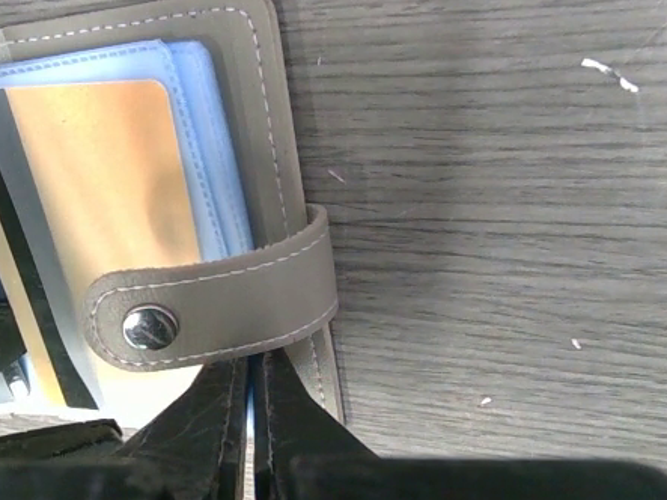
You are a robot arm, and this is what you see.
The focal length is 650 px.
remaining end effector advance to the card holder @ column 205, row 35: 2.7 cm
the card holder @ column 205, row 35 L-R distance from jaws: left by 0.8 cm
